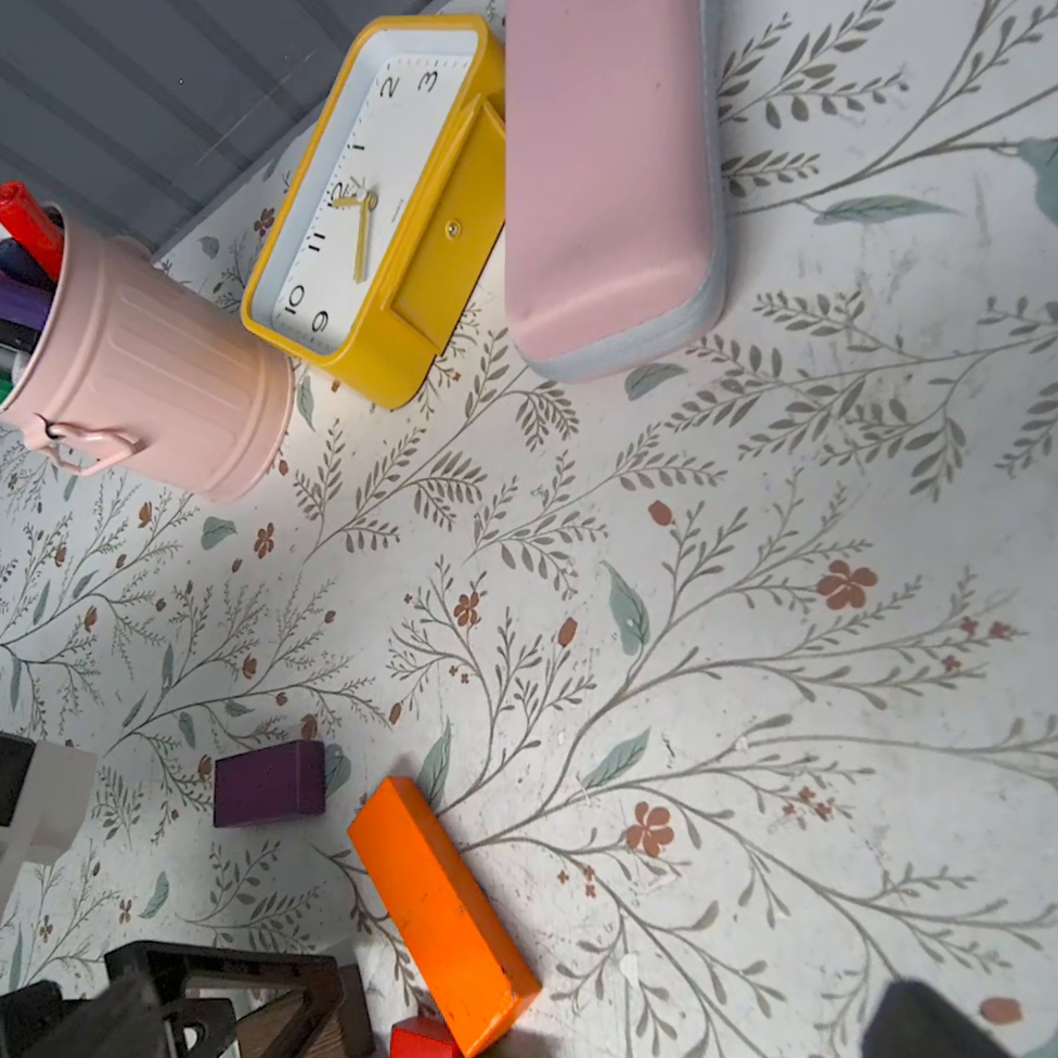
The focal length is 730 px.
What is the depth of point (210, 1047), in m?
0.208
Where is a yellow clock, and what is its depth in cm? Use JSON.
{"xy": [396, 207], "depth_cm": 31.4}
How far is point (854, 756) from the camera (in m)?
0.201
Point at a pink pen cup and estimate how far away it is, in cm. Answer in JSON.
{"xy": [150, 384], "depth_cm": 32.8}
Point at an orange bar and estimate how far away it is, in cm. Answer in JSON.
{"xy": [482, 984], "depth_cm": 23.5}
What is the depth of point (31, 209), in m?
0.287
